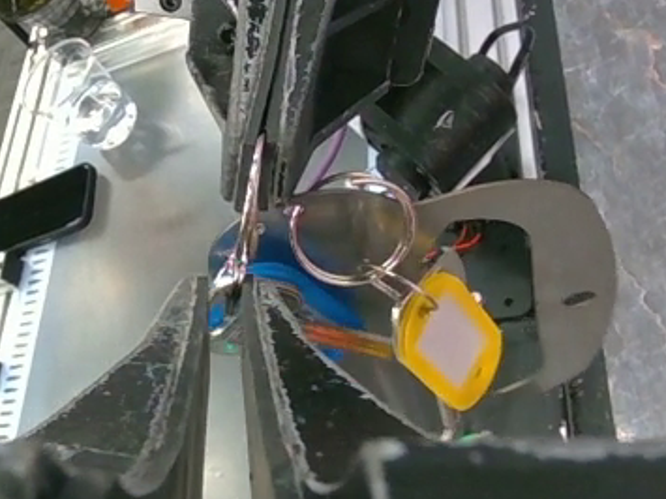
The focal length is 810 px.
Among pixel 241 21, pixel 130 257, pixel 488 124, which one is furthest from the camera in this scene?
pixel 130 257

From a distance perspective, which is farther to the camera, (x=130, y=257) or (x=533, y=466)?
(x=130, y=257)

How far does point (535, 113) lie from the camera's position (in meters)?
0.61

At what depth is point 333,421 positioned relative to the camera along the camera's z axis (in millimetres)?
85

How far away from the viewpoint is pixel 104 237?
0.76 metres

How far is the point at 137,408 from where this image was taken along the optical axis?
0.282 ft

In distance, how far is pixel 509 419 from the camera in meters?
0.53

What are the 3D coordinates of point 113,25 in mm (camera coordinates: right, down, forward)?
(-256, -261, 906)

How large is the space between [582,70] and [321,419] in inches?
22.72

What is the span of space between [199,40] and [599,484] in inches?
7.09

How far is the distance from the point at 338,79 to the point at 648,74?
0.47 meters

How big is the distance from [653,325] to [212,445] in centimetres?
31.5

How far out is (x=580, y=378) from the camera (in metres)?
0.52

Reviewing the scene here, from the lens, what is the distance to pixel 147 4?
20.8cm

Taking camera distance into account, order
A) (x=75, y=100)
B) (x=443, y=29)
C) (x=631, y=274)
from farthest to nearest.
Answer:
(x=75, y=100) > (x=443, y=29) > (x=631, y=274)

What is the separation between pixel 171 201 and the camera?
0.74 meters

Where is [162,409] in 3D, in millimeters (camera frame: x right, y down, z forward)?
(-18, 17, 86)

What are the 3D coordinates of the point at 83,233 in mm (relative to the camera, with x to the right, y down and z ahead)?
(-246, -16, 774)

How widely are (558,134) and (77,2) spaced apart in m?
0.59

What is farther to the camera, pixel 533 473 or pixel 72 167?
pixel 72 167

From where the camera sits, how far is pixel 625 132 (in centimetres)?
57.5

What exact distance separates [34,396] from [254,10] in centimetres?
64.3
